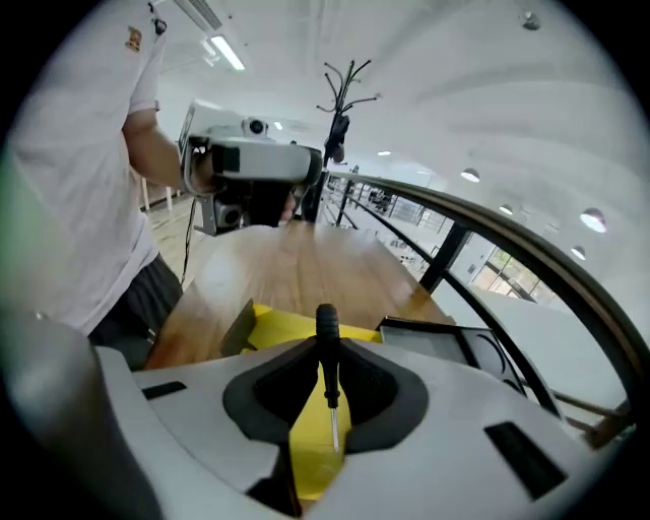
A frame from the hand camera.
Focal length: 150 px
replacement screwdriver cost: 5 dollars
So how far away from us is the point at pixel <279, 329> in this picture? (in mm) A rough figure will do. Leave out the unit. 210
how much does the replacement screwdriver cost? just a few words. 5 dollars
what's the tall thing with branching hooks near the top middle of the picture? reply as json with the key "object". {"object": "coat rack"}
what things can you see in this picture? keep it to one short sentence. a person holding a gripper device, a wooden table, a screwdriver, something yellow, a black railing and a coat rack.
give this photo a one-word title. screwdriver
